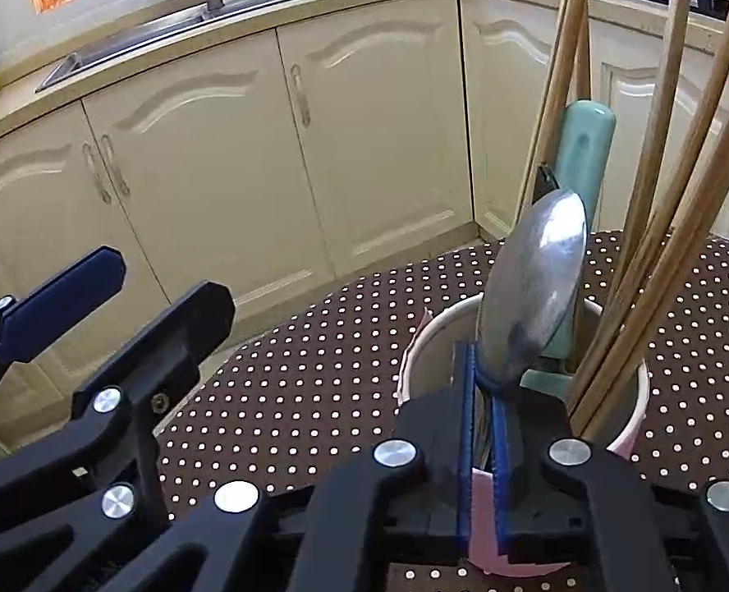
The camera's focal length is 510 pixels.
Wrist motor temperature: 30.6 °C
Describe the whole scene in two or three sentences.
A black gripper with blue-lined jaws is holding a metal spoon over a pink and white container that also holds wooden chopsticks and a utensil with a mint-green handle. The container stands on a round surface covered in brown cloth with white dots. Behind it are cream kitchen cabinets, with part of a sink on the counter at the upper left.
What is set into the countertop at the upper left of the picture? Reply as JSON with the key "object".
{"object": "sink"}
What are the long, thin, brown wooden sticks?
Chopsticks
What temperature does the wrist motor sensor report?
The wrist motor temperature is 30.6 °C.
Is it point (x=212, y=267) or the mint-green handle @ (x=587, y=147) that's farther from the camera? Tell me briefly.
Point (x=212, y=267), by depth.
